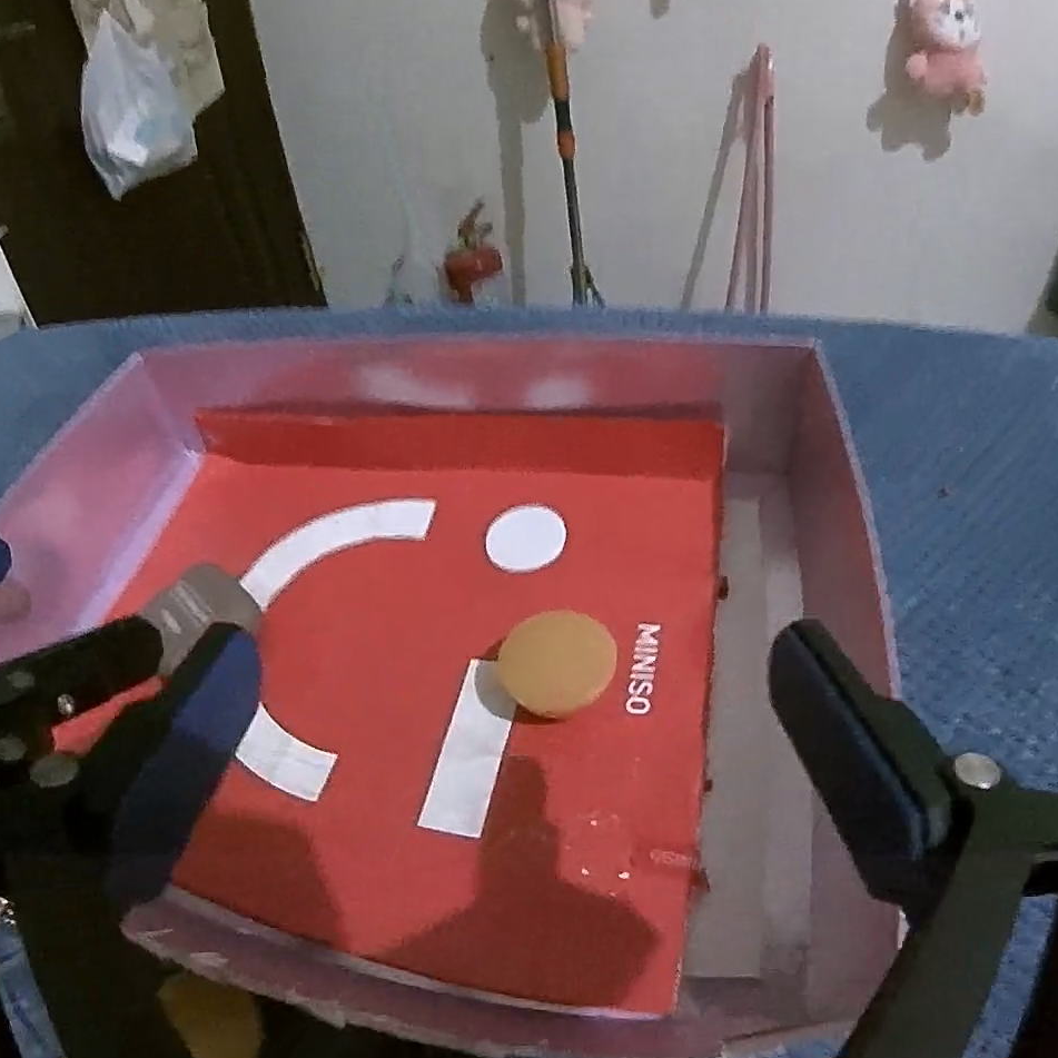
The span of the orange round disc from edge to edge is 38 millimeters.
Of the mop and the box, nearest the camera position is the box.
The z-distance from the camera to the case is 242 millimeters.
Measured from the camera, the orange round disc is 207 millimeters away.
